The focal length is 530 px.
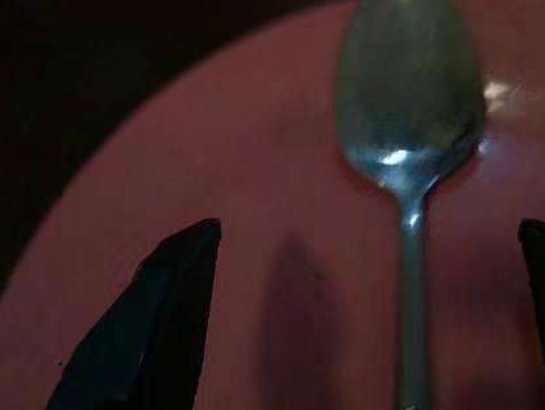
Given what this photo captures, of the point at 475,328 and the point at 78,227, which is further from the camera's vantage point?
the point at 78,227

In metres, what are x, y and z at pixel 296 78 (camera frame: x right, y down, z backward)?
(0.006, -0.033, -0.137)

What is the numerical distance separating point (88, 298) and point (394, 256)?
0.078 m

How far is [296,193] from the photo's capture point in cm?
12.8

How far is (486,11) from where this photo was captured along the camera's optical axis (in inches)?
5.09

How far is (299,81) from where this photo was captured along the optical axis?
0.136m

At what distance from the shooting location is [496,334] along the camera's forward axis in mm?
100

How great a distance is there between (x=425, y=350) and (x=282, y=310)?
31 mm

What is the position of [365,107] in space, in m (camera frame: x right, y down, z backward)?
(0.023, -0.024, -0.128)

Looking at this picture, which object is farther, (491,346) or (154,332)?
(491,346)

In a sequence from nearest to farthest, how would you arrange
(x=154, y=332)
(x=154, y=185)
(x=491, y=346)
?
(x=154, y=332) < (x=491, y=346) < (x=154, y=185)

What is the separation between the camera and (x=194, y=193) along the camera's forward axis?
0.443 ft

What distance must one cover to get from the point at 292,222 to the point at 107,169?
0.210 ft

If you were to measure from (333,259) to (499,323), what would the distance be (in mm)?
38

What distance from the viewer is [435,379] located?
0.104 m

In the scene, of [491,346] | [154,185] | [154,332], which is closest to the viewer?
[154,332]

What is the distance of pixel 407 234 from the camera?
11.6cm

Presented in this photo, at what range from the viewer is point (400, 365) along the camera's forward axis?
0.106 metres

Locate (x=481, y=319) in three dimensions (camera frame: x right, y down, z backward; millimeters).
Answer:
(41, 23, -103)

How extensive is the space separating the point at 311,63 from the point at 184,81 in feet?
0.116

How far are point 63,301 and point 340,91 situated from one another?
8.9cm

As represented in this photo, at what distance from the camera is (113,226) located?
144mm
